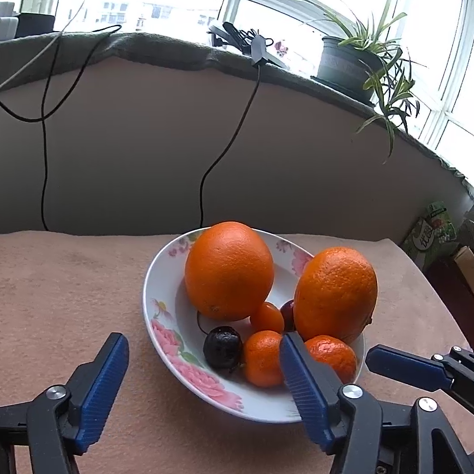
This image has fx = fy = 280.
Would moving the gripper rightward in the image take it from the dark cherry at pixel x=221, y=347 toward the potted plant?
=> yes
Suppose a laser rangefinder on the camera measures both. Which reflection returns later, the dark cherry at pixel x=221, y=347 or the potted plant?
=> the potted plant
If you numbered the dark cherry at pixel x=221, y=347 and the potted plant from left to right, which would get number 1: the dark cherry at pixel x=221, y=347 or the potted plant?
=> the dark cherry
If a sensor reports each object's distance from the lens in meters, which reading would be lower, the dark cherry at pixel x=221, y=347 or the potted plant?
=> the dark cherry
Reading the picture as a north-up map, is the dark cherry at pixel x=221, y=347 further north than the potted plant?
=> no
